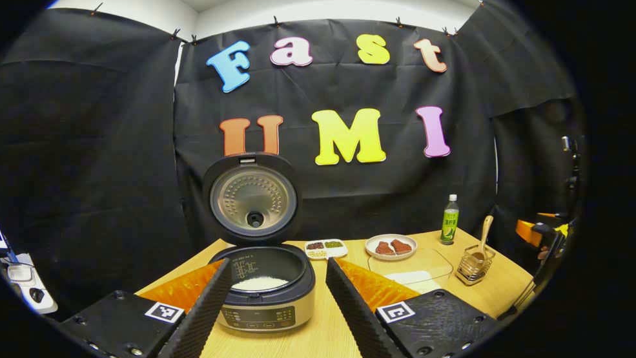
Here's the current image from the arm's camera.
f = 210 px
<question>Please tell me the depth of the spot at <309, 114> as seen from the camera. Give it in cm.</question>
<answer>89.9</answer>
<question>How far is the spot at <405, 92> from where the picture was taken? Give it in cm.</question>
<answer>88.7</answer>
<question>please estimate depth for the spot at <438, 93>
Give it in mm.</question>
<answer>854</answer>
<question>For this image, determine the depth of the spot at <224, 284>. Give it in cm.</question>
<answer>11.5</answer>
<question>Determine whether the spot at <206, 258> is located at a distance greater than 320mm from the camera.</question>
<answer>Yes</answer>
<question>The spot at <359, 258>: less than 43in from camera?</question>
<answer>Yes</answer>
